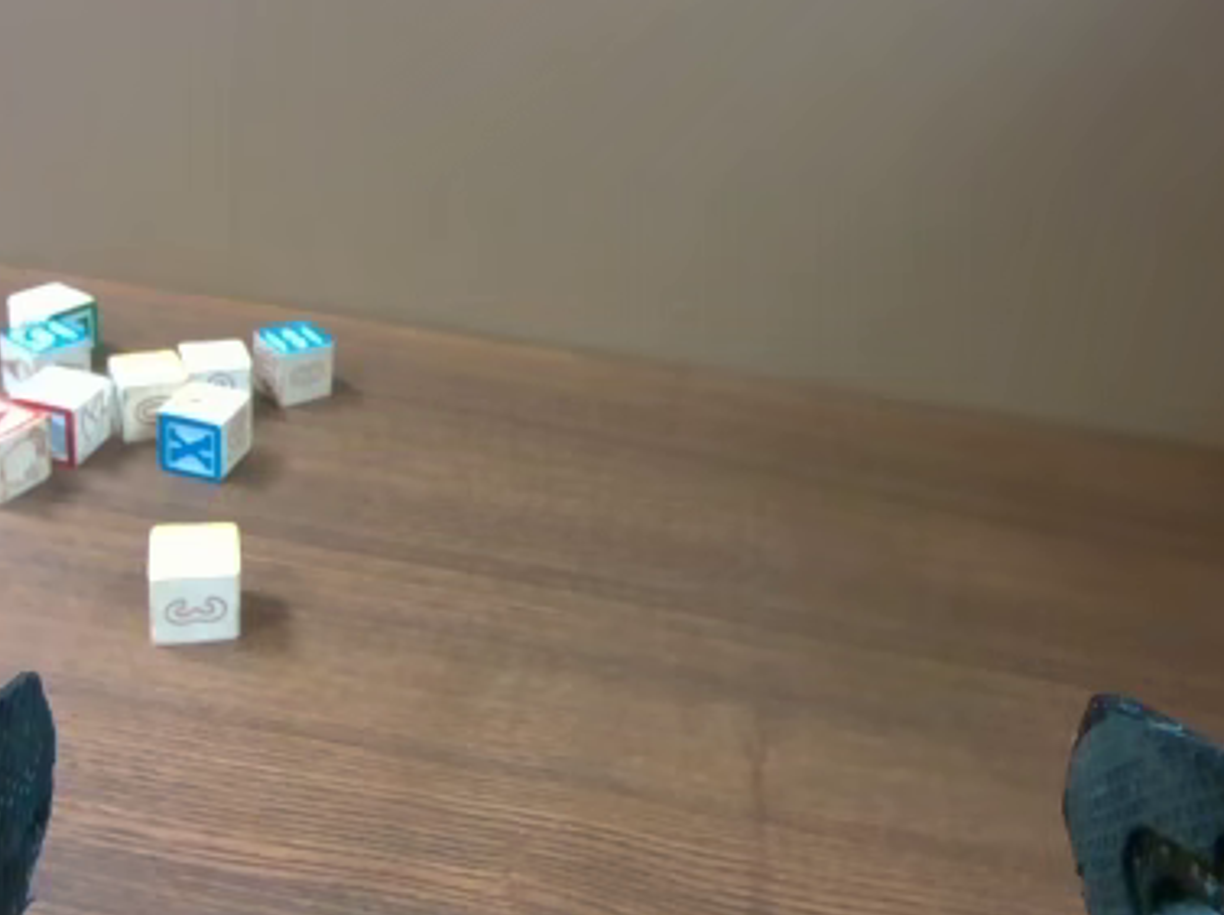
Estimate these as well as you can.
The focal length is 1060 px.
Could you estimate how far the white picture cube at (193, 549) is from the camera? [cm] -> 36.7 centimetres
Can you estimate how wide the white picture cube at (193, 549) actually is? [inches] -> 1.1 inches
